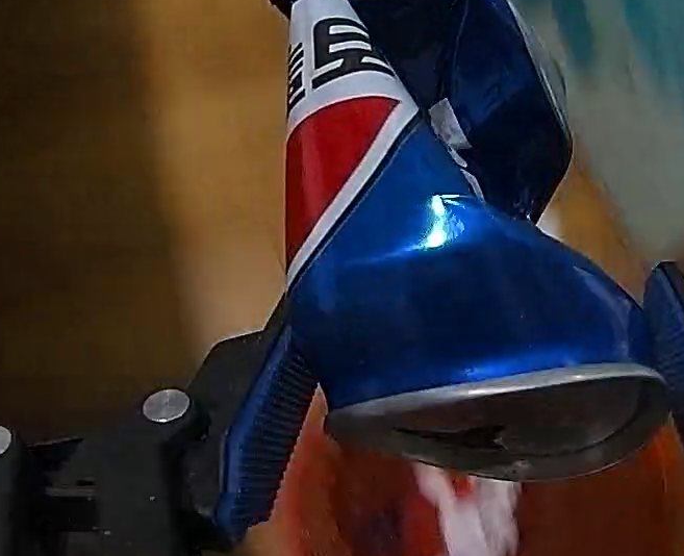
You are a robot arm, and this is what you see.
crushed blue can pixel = (424, 209)
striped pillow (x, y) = No striped pillow visible
